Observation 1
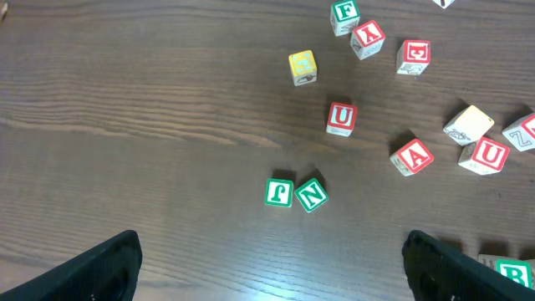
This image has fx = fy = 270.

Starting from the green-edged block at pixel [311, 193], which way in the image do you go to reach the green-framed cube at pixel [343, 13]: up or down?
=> up
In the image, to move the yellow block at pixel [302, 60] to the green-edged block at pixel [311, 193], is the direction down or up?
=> down
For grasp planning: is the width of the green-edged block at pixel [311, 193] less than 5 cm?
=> yes
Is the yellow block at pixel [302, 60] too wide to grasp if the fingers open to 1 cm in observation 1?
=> yes
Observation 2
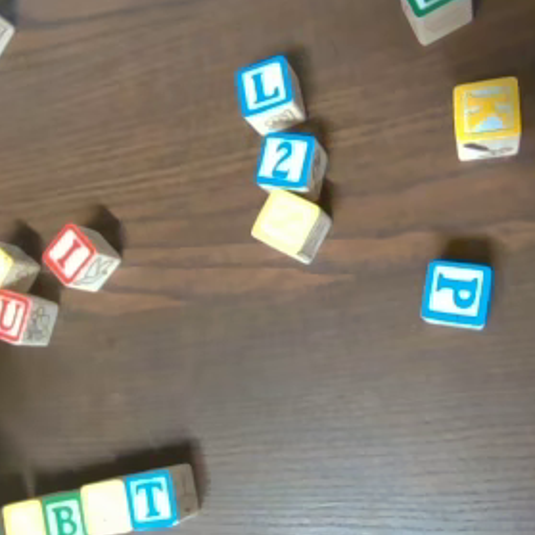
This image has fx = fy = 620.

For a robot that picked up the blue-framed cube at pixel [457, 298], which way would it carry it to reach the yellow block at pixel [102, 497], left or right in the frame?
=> left
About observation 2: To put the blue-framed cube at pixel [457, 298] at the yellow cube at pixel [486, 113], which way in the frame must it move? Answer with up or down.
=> up
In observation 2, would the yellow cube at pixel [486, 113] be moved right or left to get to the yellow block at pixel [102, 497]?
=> left
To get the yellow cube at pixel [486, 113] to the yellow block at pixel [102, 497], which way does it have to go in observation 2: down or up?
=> down
